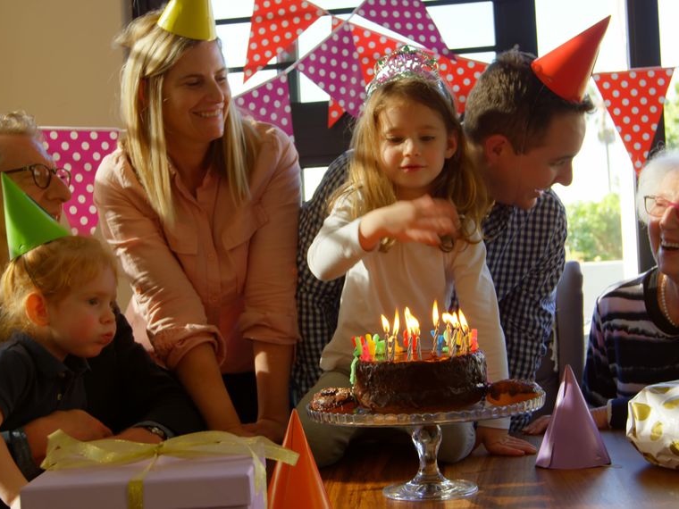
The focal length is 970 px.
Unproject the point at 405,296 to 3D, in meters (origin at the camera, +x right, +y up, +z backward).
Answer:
(0.13, -0.09, -1.99)

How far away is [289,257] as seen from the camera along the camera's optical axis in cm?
222

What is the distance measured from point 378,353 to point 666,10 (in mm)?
3292

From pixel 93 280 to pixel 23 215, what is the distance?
0.50 feet

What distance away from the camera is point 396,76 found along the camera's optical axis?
213 cm

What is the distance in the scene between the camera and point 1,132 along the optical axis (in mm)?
1807

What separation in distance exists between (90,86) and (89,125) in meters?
0.14

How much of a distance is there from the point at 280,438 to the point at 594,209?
297cm

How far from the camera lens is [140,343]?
210 centimetres

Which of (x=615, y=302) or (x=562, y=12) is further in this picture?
(x=562, y=12)

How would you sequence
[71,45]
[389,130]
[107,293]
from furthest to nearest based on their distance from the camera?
[71,45] → [389,130] → [107,293]

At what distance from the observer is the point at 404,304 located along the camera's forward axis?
78.2 inches

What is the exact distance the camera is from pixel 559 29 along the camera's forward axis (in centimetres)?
345

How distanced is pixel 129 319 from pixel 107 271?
699mm

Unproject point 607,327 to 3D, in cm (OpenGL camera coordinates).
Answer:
(63, -17, -227)

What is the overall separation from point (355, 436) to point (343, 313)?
282 mm

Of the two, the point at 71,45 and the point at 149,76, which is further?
the point at 71,45

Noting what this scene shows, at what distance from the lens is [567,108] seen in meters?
2.13

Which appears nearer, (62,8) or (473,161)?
(473,161)

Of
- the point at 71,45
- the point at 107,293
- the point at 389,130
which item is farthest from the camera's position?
the point at 71,45

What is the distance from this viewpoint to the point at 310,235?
2188 millimetres

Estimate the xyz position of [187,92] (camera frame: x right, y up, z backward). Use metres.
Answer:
(-0.32, 0.34, -2.06)

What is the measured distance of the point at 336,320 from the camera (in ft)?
7.40
